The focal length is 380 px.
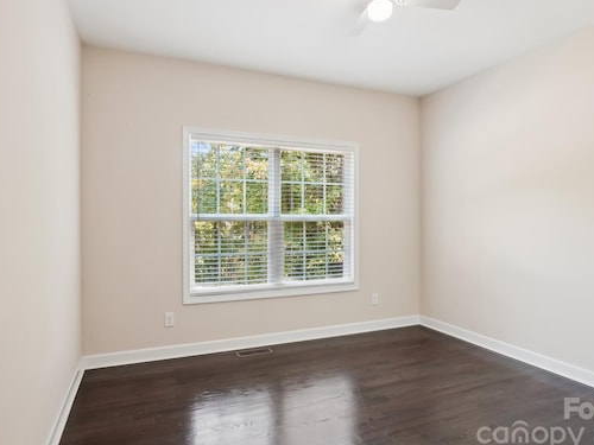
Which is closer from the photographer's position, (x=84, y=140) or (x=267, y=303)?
(x=84, y=140)

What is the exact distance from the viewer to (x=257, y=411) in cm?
250

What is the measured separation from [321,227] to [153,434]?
2.48 metres

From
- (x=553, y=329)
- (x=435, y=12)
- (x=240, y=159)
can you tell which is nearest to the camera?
(x=435, y=12)

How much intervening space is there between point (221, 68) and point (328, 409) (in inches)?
120

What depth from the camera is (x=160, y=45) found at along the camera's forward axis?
10.4ft

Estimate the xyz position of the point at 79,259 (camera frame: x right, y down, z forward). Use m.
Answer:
(-1.72, 0.29, 3.07)

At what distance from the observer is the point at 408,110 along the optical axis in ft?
14.7

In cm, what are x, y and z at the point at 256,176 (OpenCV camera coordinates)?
(-41, -46, 381)

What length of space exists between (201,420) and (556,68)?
3698mm

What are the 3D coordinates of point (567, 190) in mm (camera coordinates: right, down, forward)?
(2135, -254, 2957)

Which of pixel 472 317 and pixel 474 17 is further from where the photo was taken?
pixel 472 317

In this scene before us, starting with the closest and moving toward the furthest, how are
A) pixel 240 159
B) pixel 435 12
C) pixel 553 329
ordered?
pixel 435 12, pixel 553 329, pixel 240 159

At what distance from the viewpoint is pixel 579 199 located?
2874 millimetres

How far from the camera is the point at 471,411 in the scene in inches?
97.3

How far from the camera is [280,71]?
12.2 feet

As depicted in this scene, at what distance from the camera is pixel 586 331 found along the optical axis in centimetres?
285

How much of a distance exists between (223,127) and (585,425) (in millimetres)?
3491

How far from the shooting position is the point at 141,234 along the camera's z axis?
11.1 feet

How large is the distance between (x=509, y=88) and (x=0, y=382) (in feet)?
13.2

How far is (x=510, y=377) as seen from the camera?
2.98 metres

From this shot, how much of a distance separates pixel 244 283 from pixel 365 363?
1.36 m
